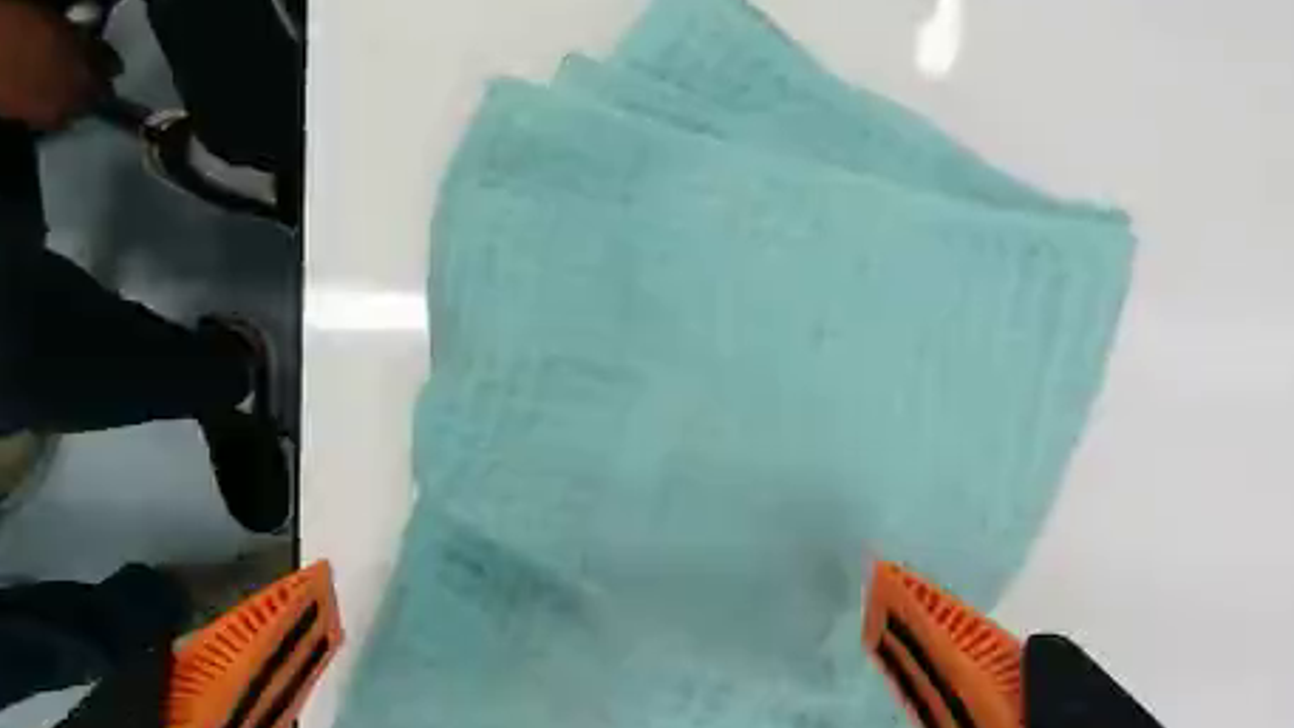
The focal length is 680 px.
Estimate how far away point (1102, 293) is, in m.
0.187
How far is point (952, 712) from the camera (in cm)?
13.9
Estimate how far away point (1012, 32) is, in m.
0.205
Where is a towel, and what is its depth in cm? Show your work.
Position in the image: (765, 338)
Edges: (432, 329), (985, 606)
Apparent span = √((985 - 432)² + (606 - 329)²) = 618 px
Real span ≈ 17.3 cm
Depth = focal length × real span / apparent span = 680 × 17.3 / 618 = 19.0 cm
